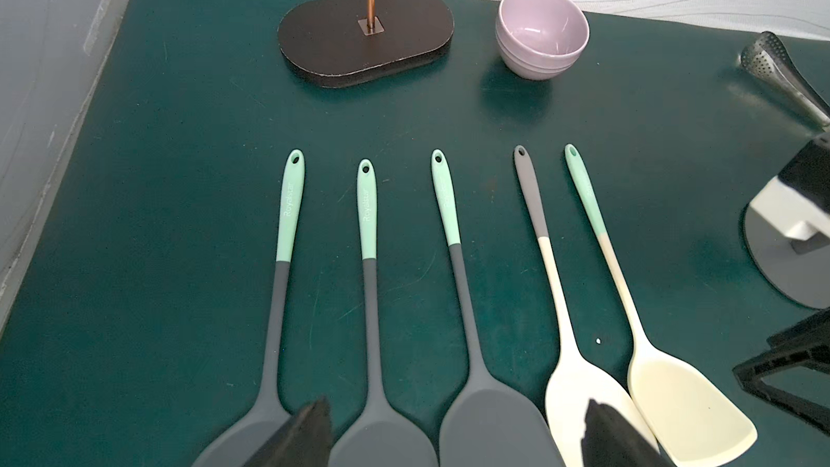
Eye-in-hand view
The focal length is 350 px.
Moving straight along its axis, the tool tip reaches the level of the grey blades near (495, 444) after 118 millimetres.
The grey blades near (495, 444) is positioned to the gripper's right.
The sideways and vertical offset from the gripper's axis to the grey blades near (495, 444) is 31 millimetres to the right and 189 millimetres down.
